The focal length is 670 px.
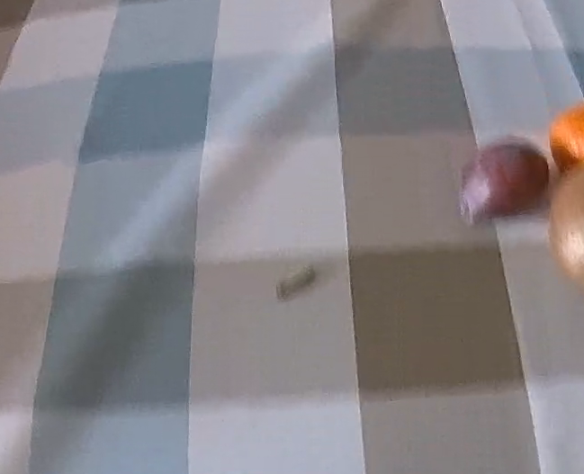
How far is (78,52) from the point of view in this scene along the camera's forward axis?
370mm

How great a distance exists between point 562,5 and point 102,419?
34.1cm

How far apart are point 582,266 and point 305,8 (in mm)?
224

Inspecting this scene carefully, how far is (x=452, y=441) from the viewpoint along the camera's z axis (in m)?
0.231

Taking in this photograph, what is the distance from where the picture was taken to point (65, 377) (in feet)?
0.844

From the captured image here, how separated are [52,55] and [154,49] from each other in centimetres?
6.5

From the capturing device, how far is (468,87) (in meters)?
0.331

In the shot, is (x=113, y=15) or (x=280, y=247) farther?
(x=113, y=15)

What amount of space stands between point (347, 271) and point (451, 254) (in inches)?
1.74

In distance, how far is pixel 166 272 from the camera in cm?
28.1

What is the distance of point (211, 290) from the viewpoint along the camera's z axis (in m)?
0.274

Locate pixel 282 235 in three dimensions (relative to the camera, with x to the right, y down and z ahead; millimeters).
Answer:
(-4, -1, 287)

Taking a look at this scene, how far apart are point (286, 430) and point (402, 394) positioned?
45mm

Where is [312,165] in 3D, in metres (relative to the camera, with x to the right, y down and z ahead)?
(0.009, -0.033, 0.307)

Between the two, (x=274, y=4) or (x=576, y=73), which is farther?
(x=274, y=4)

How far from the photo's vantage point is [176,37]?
368 mm

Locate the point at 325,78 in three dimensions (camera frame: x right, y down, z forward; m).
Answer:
(0.016, -0.082, 0.339)

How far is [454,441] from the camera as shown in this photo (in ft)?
0.757

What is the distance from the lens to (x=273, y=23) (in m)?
0.368

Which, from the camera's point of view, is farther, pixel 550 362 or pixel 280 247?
pixel 280 247

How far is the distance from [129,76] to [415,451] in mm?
245

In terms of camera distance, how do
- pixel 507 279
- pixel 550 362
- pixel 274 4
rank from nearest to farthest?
pixel 550 362, pixel 507 279, pixel 274 4

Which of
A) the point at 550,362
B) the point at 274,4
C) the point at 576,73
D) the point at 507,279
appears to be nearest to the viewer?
the point at 550,362
